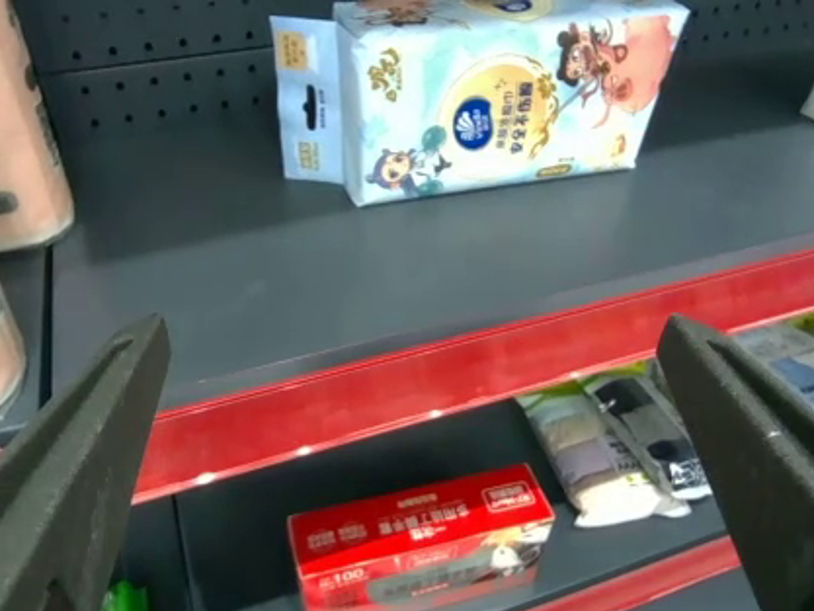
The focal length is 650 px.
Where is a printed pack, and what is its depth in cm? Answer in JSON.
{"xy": [481, 100], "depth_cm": 38.3}
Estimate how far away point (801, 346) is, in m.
0.85
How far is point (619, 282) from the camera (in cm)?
35.4
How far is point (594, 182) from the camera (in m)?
0.44
